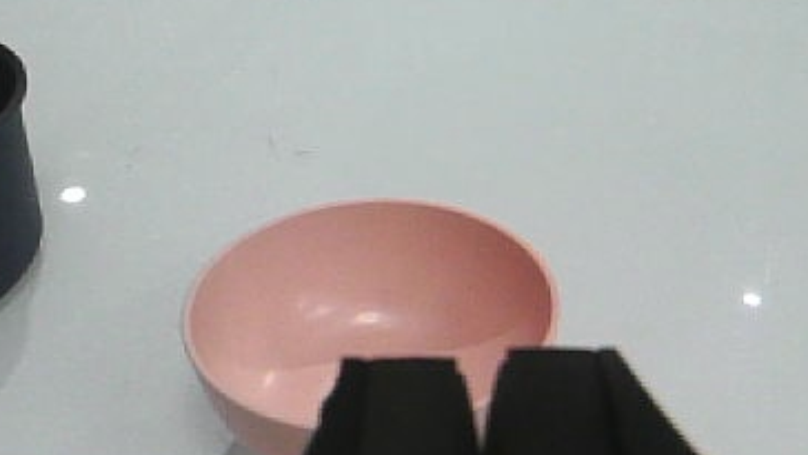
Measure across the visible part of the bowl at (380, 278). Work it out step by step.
Real size: about 13.3 cm
Edge pixels: (197, 366), (545, 268)
Size in the image = sqrt((545 - 197)^2 + (366 - 268)^2) = 362 px
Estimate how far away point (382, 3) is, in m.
0.79
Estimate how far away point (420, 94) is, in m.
0.66
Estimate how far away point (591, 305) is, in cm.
48.1
